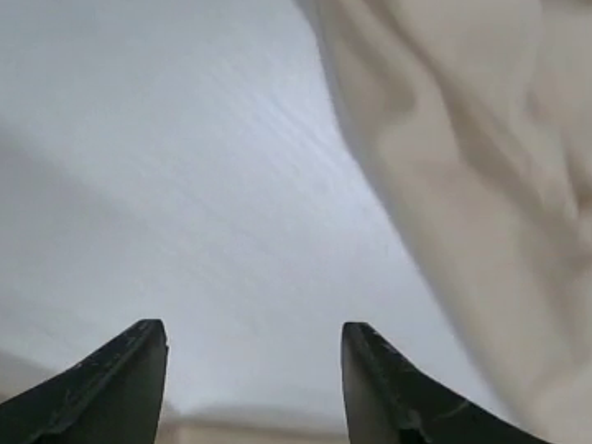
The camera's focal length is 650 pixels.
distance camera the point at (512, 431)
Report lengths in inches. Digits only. 3.3
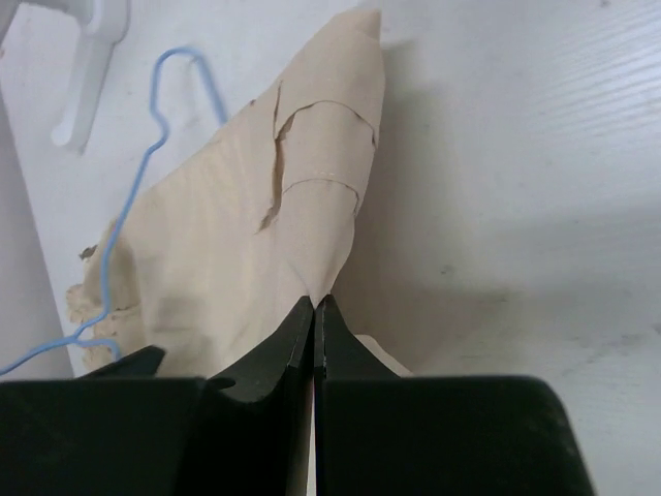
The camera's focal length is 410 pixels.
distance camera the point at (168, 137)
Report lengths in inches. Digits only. 14.7
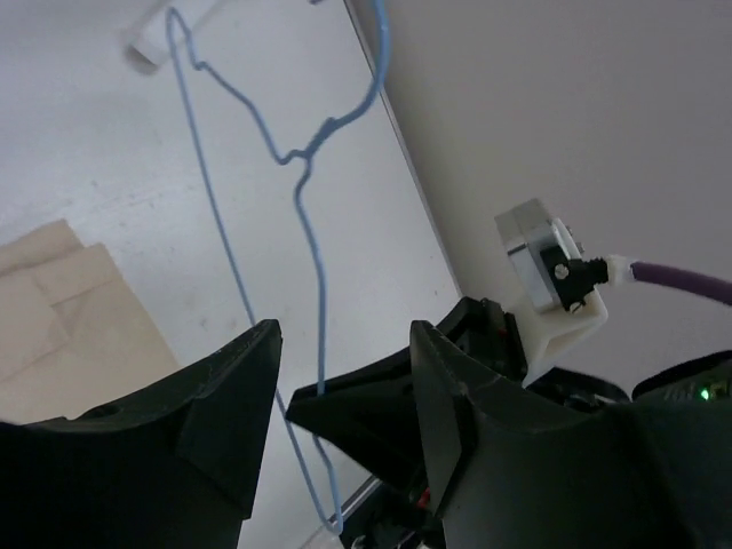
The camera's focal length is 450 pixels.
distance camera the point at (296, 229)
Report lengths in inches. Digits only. 20.2
